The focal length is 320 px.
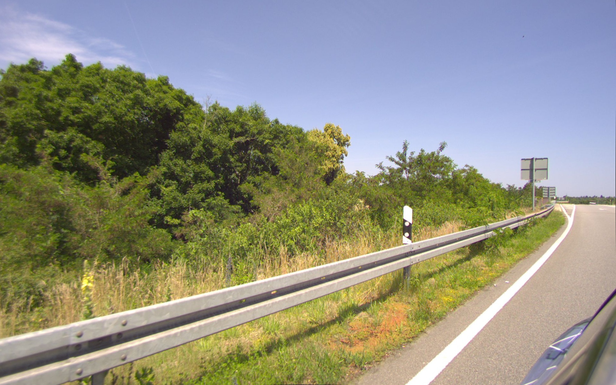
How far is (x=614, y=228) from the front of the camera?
13.5 meters

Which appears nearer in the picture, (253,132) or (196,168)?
(196,168)

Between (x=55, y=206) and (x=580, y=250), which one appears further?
(x=580, y=250)

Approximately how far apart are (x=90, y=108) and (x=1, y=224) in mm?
15298

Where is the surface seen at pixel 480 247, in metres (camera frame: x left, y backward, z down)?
(-4.16, -7.52, 1.32)

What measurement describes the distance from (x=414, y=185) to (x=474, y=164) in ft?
42.4

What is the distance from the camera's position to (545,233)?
35.2 ft

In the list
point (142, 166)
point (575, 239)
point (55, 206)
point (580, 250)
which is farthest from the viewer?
point (142, 166)

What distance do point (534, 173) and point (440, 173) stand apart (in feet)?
28.3

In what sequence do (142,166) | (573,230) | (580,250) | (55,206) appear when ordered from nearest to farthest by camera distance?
(55,206) < (580,250) < (573,230) < (142,166)

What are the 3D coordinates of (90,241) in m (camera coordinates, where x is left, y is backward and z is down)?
(4.93, -7.37, 1.17)

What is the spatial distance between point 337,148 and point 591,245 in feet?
79.7

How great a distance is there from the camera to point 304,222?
8.56 meters

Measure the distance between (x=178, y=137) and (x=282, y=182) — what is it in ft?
52.2

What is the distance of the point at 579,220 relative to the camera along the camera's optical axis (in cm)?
1767

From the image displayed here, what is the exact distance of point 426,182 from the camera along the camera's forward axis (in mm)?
26161

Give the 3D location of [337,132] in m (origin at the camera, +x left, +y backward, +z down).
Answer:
(-3.59, -33.69, -5.72)

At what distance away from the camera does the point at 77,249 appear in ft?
23.3

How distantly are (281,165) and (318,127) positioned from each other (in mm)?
25788

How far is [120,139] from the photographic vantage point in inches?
932

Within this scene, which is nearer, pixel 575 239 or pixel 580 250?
pixel 580 250

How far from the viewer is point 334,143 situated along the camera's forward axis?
33.0 m

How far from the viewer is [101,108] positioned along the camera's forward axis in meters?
20.6
